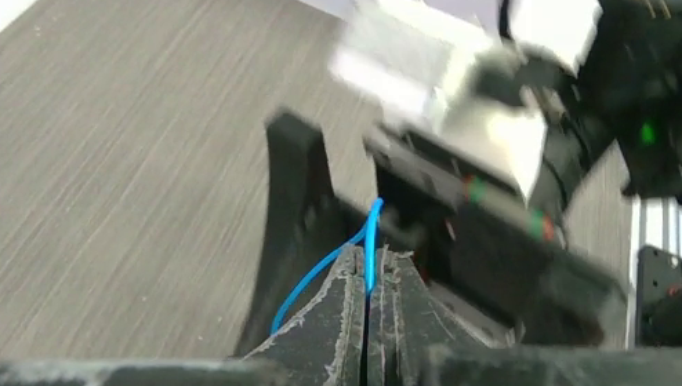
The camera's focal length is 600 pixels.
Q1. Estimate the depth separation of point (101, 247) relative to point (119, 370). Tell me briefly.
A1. 49 centimeters.

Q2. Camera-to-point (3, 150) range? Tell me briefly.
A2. Depth: 56 centimeters.

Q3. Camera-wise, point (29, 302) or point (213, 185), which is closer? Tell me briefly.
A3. Point (29, 302) sits closer.

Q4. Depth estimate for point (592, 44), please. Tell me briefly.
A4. 21 centimeters or so.

